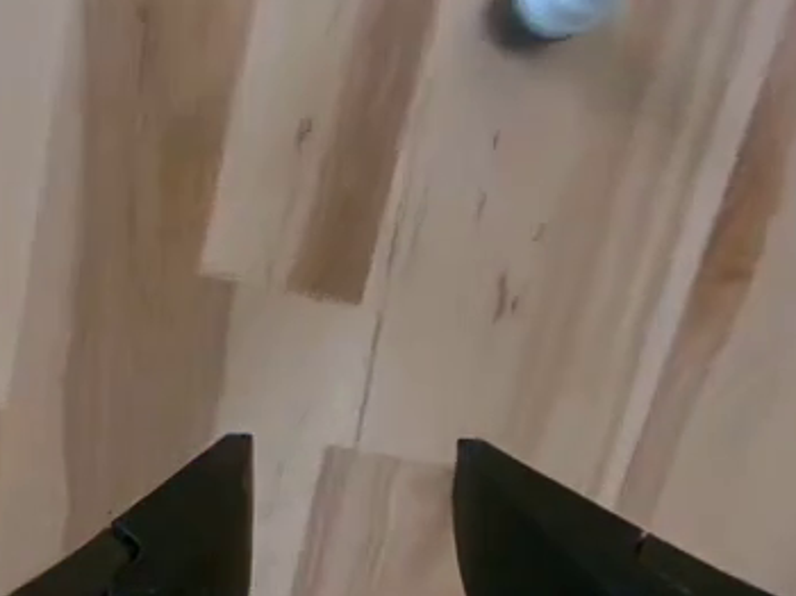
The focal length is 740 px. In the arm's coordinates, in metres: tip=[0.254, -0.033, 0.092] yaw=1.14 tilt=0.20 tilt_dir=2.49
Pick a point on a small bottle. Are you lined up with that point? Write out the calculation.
Small bottle: pixel (553, 3)
Spot straight below the gripper: (321, 363)
Gap right in the picture ≈ 0.044 m
Gap up in the picture ≈ 0.082 m
Picture right, in the arm's axes = (cos(yaw), sin(yaw)) = (cos(1.14), sin(1.14)) = (0.418, 0.909)
Picture up, in the arm's axes = (-sin(yaw), cos(yaw)) = (-0.909, 0.418)
Move = gap right × picture right + gap up × picture up = 0.044 × (0.418, 0.909) + 0.082 × (-0.909, 0.418) = (-0.056, 0.074) m
Goal = tip + move = (0.254, -0.033) + (-0.056, 0.074) = (0.198, 0.041) m
Length of the move = √((-0.056)² + 0.074²) = 0.093 m
Lined up (within 0.02 m)? 0.093 ≥ 0.02, so no
